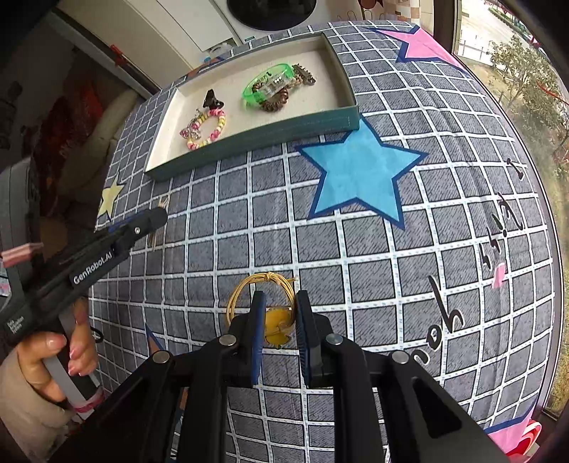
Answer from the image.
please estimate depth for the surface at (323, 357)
Close to 70 millimetres.

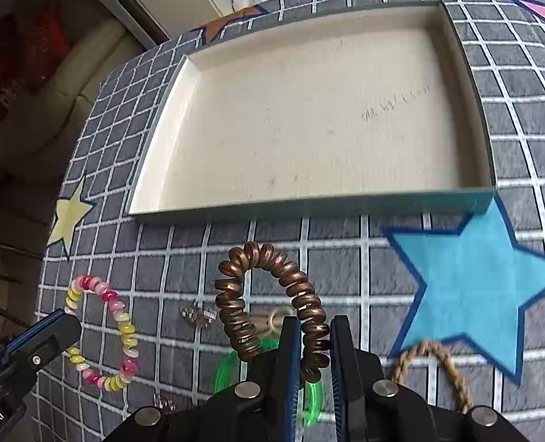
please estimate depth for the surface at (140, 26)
Close to 1072 millimetres.

